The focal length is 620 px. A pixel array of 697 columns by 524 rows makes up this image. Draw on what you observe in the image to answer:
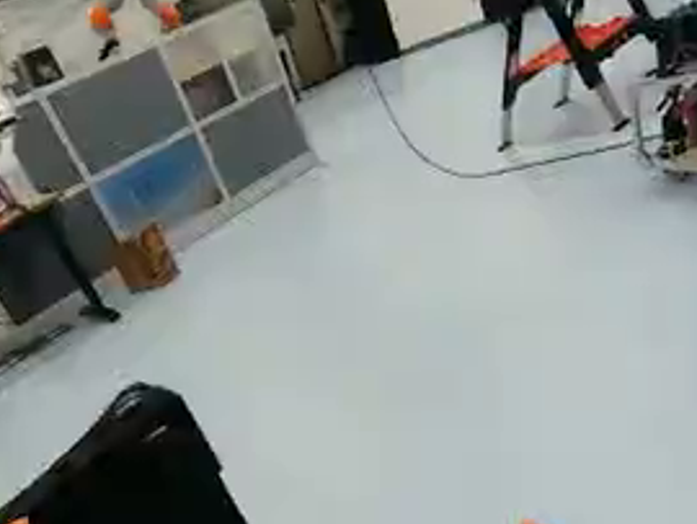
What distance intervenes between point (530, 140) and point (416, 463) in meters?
2.542

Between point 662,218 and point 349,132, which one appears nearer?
point 662,218

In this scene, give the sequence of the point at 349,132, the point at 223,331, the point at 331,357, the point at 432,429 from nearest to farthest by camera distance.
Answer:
the point at 432,429 → the point at 331,357 → the point at 223,331 → the point at 349,132

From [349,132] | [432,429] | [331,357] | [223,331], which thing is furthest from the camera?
[349,132]

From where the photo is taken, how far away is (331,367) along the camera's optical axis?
6.705 feet

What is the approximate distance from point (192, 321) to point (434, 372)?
1.546 metres

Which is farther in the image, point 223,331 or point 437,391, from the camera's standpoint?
point 223,331

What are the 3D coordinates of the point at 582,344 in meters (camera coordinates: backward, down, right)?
(-1.688, 0.228, 0.614)

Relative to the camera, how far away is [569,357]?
1652 mm

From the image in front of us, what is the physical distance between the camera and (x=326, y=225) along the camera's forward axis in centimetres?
356.6

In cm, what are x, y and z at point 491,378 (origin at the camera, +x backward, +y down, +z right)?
(-168.2, 32.0, 38.6)

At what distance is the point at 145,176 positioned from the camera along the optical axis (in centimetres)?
414.4

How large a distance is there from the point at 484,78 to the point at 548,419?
4669 millimetres

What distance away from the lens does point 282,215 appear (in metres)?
4.136

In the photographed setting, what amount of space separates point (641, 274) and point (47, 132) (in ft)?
10.850

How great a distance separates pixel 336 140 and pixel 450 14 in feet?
14.793

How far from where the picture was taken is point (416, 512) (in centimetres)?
128.3

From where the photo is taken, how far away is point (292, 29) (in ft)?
30.971

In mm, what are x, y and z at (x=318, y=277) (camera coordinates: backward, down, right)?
(-2864, 84, -137)

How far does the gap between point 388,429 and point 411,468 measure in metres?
0.193

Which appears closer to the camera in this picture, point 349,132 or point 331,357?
point 331,357

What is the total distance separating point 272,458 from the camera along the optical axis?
165.4cm

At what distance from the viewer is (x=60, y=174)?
3.776 meters
